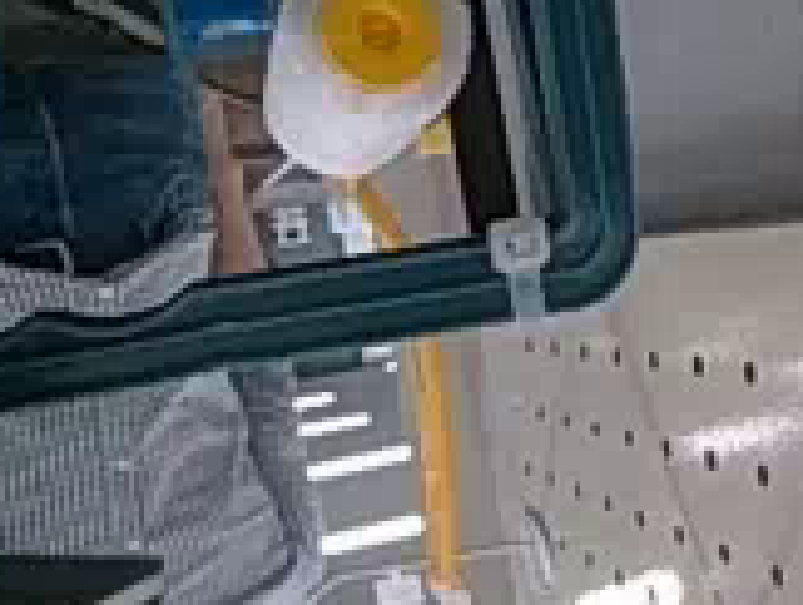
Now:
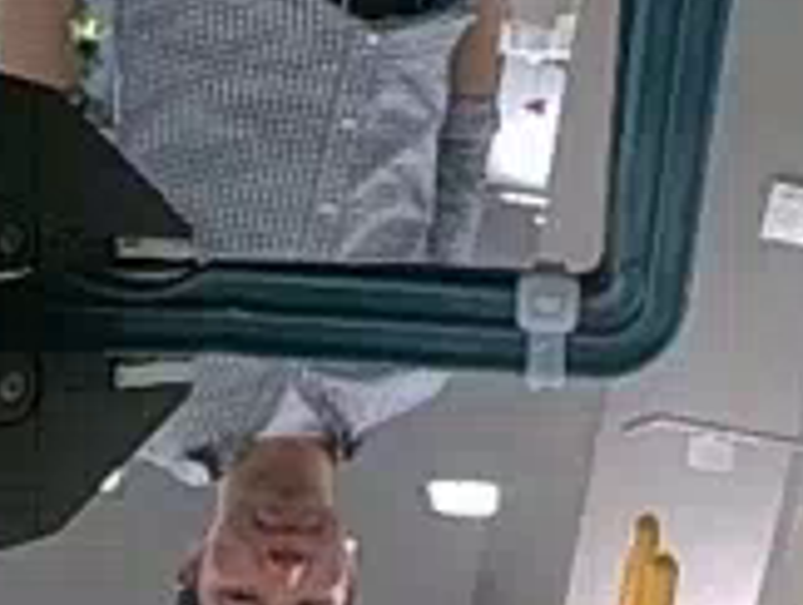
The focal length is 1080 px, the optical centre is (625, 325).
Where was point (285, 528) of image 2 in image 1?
out of view
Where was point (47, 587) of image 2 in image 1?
out of view
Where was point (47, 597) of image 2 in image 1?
out of view
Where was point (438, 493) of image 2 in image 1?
out of view
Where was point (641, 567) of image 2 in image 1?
out of view
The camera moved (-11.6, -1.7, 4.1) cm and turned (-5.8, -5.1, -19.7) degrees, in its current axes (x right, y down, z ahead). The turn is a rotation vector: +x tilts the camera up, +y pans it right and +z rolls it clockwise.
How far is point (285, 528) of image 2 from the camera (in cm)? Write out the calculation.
In image 1: out of view, so can't triangulate
Estimated depth ≈ 123.9 cm
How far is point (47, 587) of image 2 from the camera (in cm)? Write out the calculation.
In image 1: out of view, so can't triangulate
Estimated depth ≈ 323.4 cm
